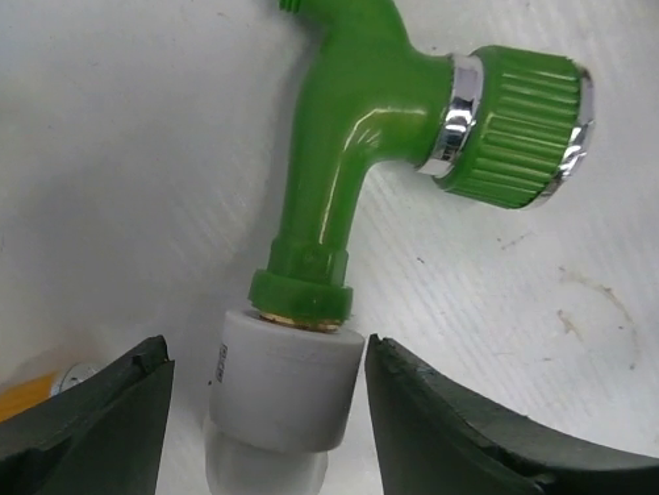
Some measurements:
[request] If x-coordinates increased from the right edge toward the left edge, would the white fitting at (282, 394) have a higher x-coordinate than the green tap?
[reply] yes
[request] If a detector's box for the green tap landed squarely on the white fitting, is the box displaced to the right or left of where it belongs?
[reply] left
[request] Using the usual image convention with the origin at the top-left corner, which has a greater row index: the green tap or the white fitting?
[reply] the white fitting
